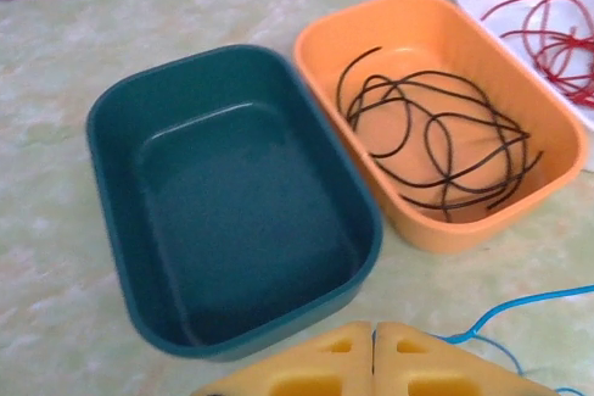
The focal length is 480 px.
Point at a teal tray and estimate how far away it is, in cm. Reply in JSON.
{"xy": [242, 218], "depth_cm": 38.3}
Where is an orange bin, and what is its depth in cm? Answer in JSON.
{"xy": [405, 145], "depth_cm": 42.8}
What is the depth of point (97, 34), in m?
0.51
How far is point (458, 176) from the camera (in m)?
0.38
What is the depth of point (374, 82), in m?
0.47
